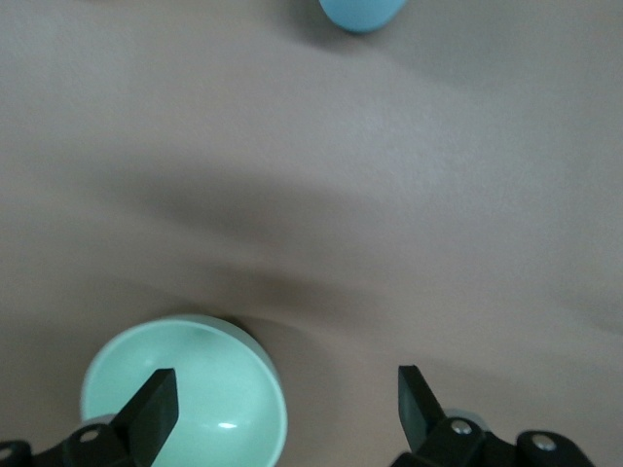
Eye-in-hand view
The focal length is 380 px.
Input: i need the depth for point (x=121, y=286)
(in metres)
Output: 0.287 metres
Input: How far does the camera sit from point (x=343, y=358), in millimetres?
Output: 288 millimetres
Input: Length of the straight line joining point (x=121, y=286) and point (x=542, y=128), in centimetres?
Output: 32.6 centimetres
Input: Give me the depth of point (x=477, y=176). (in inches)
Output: 10.3 inches
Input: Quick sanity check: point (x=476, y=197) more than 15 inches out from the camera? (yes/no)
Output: No
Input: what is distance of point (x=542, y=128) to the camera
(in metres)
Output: 0.255 metres
